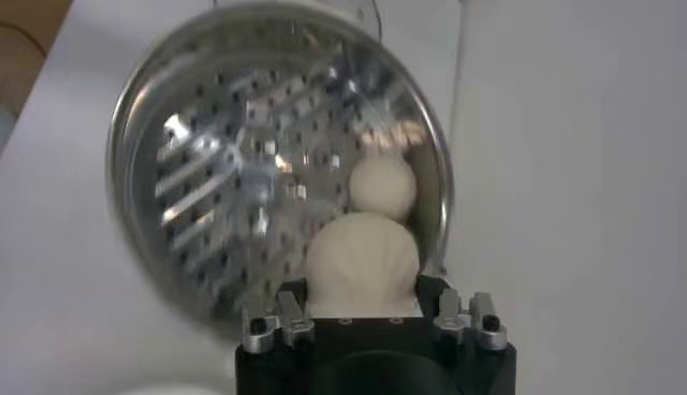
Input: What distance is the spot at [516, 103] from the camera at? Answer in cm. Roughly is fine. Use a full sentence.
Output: From the viewpoint of this photo, the spot at [516, 103] is 57 centimetres away.
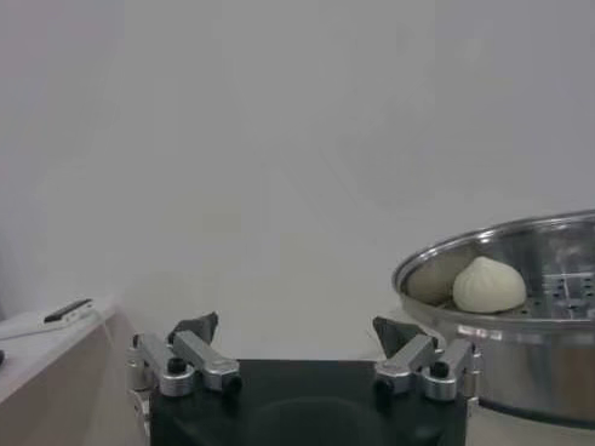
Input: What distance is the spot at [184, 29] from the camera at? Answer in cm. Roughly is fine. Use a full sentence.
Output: From the viewpoint of this photo, the spot at [184, 29] is 65 centimetres away.
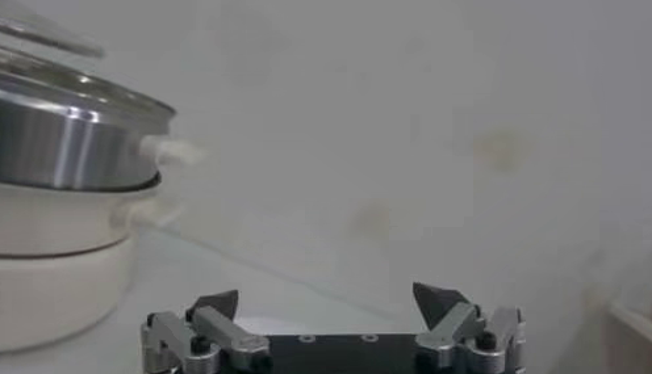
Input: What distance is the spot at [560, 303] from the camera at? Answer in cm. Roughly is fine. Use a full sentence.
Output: From the viewpoint of this photo, the spot at [560, 303] is 71 centimetres away.
